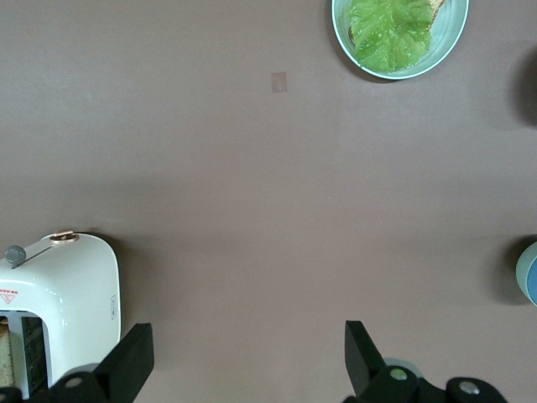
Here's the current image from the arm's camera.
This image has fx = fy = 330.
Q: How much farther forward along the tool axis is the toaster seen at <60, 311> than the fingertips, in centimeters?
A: Approximately 23.4 cm.
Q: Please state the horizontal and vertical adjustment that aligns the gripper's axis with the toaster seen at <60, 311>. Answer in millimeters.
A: Left by 255 mm, down by 92 mm.
